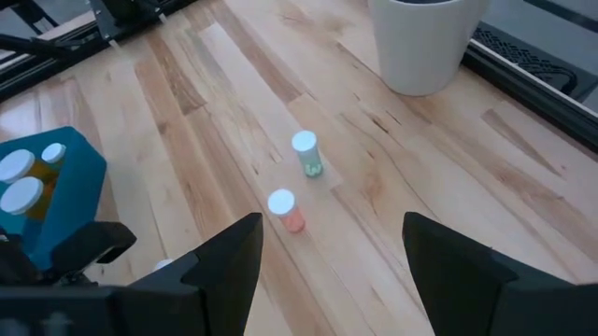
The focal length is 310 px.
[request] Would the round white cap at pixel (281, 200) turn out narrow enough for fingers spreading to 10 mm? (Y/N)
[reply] N
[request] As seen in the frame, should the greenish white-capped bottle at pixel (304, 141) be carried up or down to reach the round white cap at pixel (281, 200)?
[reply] down
